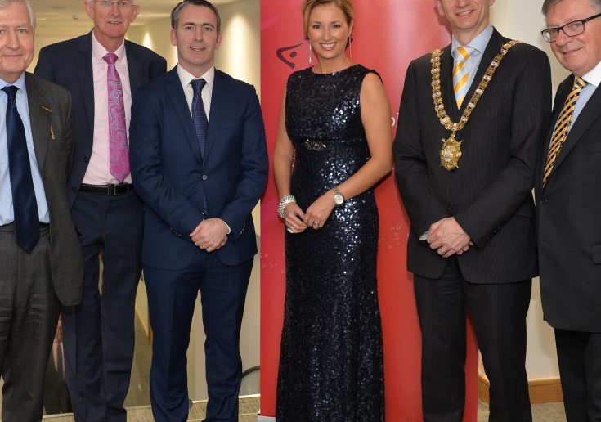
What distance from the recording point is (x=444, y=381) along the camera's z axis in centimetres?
314

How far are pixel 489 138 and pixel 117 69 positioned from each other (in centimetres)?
154

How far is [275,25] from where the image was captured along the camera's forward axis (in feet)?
11.2

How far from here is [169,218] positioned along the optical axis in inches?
118

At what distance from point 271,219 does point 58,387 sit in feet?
7.10

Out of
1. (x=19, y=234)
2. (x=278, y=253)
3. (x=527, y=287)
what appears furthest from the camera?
(x=278, y=253)

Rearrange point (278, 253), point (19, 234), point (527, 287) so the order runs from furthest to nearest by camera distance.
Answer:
1. point (278, 253)
2. point (527, 287)
3. point (19, 234)

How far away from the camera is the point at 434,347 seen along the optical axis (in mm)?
3104

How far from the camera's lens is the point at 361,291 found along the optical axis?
124 inches

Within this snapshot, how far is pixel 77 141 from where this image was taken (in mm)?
3068

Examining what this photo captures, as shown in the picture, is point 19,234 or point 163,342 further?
point 163,342

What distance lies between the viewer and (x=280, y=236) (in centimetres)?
352

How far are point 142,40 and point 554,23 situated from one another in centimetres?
1587

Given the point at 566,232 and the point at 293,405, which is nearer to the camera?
the point at 566,232

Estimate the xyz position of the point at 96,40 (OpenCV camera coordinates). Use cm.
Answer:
(-84, -70, 319)

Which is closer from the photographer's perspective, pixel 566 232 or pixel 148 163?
pixel 566 232

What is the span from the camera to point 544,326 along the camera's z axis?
13.5 feet

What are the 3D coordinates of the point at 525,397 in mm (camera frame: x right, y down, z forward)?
(869, 718, 3026)

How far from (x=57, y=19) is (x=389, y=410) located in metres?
11.1

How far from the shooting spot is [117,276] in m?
3.23

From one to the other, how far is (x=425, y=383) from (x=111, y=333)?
4.33 feet

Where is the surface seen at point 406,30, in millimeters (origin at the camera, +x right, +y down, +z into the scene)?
(458, -776, 3318)

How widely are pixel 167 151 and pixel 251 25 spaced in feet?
23.8
